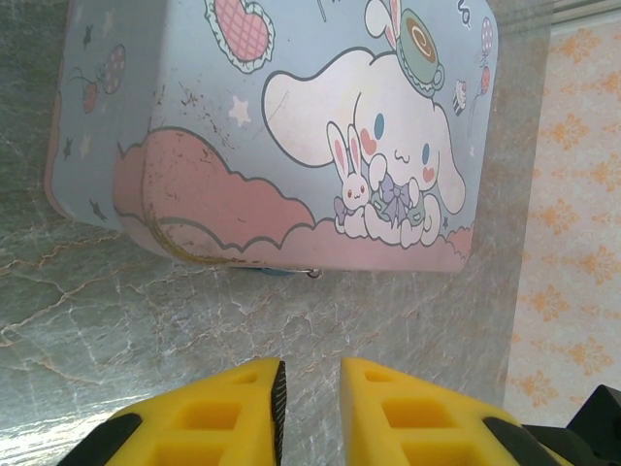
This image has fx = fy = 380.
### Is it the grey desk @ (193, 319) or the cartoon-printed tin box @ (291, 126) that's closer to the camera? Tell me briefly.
I'd say the cartoon-printed tin box.

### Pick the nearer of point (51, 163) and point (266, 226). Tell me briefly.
That would be point (266, 226).

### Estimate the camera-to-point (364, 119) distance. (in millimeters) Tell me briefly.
114 millimetres from the camera.

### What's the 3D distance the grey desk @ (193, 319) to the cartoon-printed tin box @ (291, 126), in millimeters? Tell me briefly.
About 106 millimetres.

